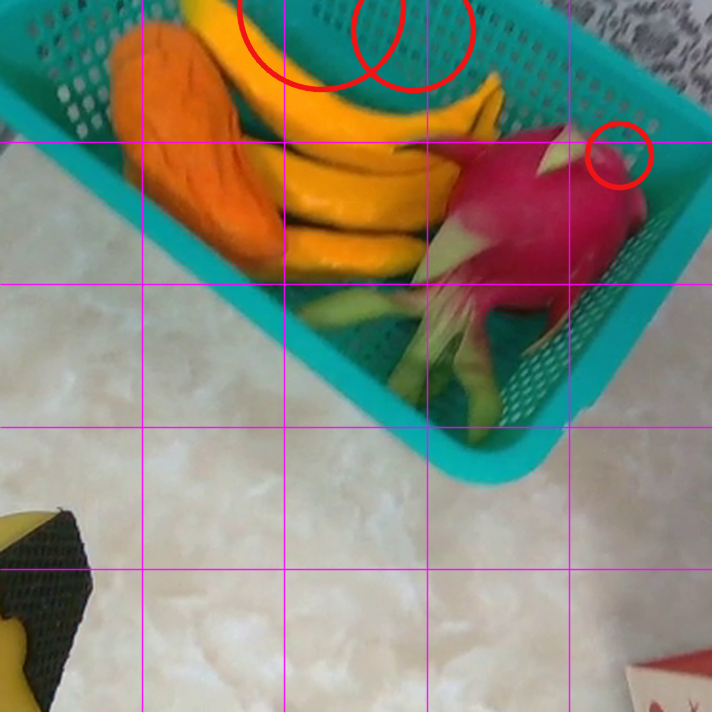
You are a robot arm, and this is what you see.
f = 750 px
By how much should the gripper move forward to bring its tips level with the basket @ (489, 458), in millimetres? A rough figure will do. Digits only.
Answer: 170
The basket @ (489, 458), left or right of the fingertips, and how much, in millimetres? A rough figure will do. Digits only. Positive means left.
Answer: -15
